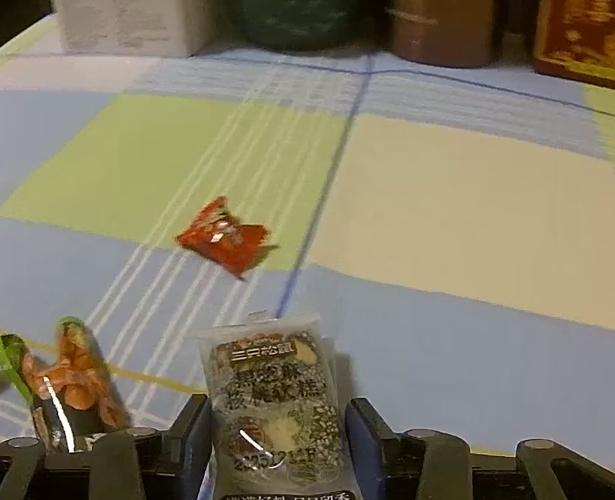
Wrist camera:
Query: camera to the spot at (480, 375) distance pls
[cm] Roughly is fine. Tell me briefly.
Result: Along the camera's viewing axis, the spot at (480, 375) is 19 cm out.
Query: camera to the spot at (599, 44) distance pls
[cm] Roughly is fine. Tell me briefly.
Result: Along the camera's viewing axis, the spot at (599, 44) is 36 cm out.
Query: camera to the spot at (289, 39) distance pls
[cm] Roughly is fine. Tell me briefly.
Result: Along the camera's viewing axis, the spot at (289, 39) is 40 cm out.
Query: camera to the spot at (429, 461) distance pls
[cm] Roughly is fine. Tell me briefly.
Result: Along the camera's viewing axis, the spot at (429, 461) is 8 cm out.
